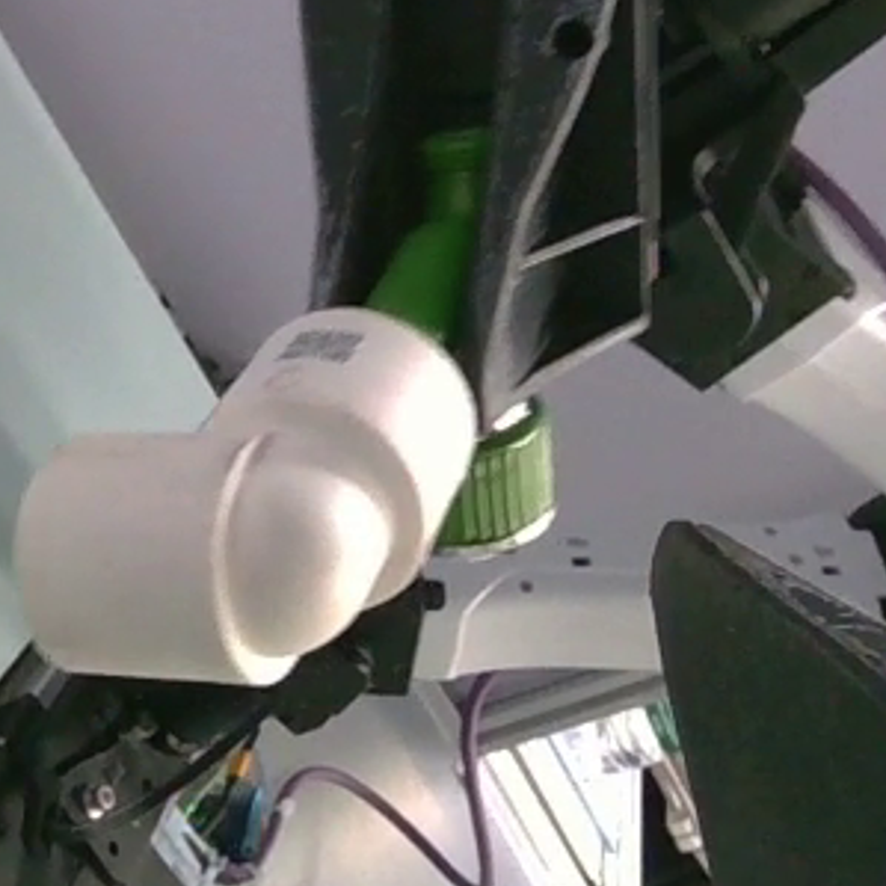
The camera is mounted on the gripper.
Q: In this picture, how far from the camera is the white fitting @ column 208, row 543?
A: 15.5 cm
Q: Estimate the actual length of the white fitting @ column 208, row 543.
A: 7.2 cm
Q: Tell me if the white fitting @ column 208, row 543 is wider than 1 cm.
A: yes
